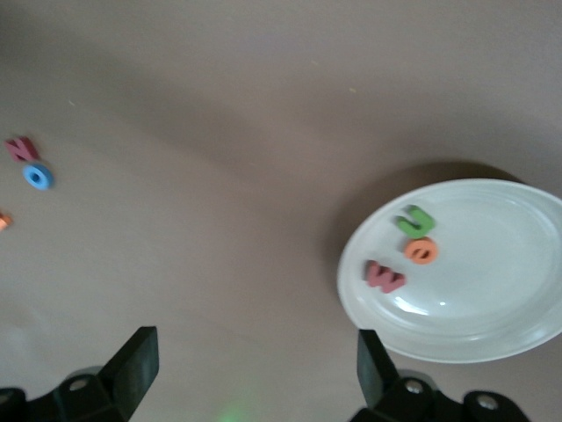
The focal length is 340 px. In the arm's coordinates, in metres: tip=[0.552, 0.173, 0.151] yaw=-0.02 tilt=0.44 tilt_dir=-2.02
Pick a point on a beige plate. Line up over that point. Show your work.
Beige plate: pixel (491, 300)
Spot straight below the gripper: (302, 194)
Offset right in the picture ≈ 0.177 m
Offset up in the picture ≈ -0.091 m
Picture right, in the arm's axes = (cos(yaw), sin(yaw)) = (cos(-0.02), sin(-0.02)) = (1.000, -0.020)
Picture up, in the arm's axes = (-sin(yaw), cos(yaw)) = (0.020, 1.000)
Move = offset right × picture right + offset up × picture up = 0.177 × (1.000, -0.020) + (-0.091) × (0.020, 1.000) = (0.175, -0.095) m
Target = tip + move = (0.552, 0.173) + (0.175, -0.095) = (0.727, 0.078) m
Distance to move = √(0.175² + (-0.095)²) = 0.199 m
Lined up before the move (within 0.02 m)? 0.199 ≥ 0.02, so no
